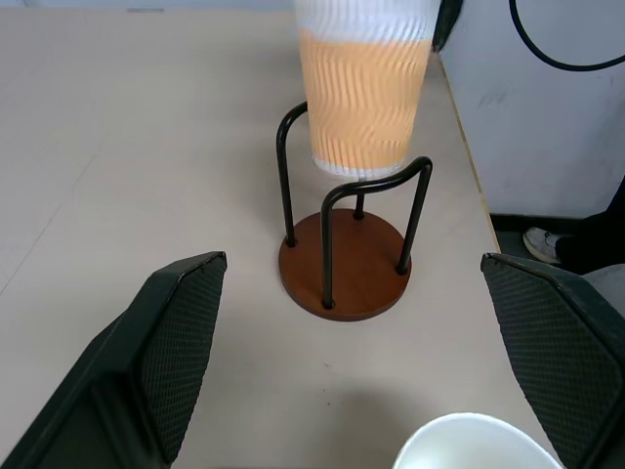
[request] Depth comparison between point (118, 124) and point (279, 161): which is farther?
[reply] point (118, 124)
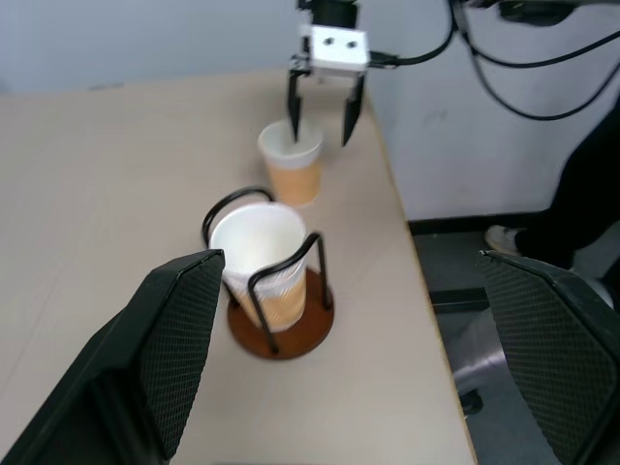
[request] Depth comparison between point (576, 362) and point (396, 352): which is farther?
[reply] point (396, 352)
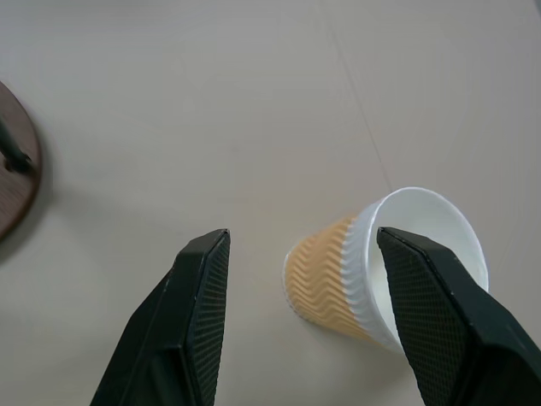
[request] Depth comparison between point (347, 77) and point (82, 240): which is farther?
[reply] point (347, 77)
